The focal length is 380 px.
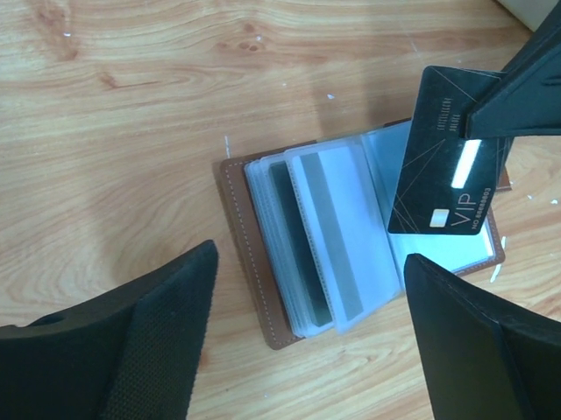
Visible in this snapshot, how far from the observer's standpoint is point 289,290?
0.193m

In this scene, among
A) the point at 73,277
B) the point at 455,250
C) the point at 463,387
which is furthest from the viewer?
the point at 455,250

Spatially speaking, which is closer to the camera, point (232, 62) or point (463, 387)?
point (463, 387)

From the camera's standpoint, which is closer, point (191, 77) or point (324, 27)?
point (191, 77)

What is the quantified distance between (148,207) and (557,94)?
196 mm

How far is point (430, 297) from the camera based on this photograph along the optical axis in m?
0.112

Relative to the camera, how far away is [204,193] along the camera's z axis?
19.8cm

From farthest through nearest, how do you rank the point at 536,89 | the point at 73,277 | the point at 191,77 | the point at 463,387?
the point at 191,77 → the point at 73,277 → the point at 536,89 → the point at 463,387

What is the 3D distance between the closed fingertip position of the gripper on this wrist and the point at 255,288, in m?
0.059

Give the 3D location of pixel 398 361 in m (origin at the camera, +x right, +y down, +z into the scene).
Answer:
(0.072, 0.093, 0.224)

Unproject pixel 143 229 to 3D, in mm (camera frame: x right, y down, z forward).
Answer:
(-66, 10, 190)

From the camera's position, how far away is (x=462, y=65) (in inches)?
9.94

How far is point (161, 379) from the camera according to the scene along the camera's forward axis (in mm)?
99

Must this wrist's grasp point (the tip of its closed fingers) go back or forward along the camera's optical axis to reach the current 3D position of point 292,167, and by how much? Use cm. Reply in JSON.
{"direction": "forward", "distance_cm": 3.2}

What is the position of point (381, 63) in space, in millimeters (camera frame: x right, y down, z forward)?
(64, -92, 234)

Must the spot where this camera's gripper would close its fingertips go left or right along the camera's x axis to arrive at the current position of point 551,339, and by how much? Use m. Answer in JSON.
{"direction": "right", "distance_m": 0.036}

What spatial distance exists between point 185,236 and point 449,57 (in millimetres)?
208

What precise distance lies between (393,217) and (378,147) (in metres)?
0.046

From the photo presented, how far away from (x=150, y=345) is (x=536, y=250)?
277 millimetres

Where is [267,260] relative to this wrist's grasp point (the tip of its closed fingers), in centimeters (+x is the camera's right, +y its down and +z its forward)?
(-1.8, 0.6, 5.0)

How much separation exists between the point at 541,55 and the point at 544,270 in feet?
0.591

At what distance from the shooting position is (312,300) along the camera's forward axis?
0.627ft

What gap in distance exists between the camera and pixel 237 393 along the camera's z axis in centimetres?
19.6

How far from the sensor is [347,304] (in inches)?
7.33

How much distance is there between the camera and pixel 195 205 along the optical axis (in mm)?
197

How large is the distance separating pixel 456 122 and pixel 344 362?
0.144 metres

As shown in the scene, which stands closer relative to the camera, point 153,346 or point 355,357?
point 153,346
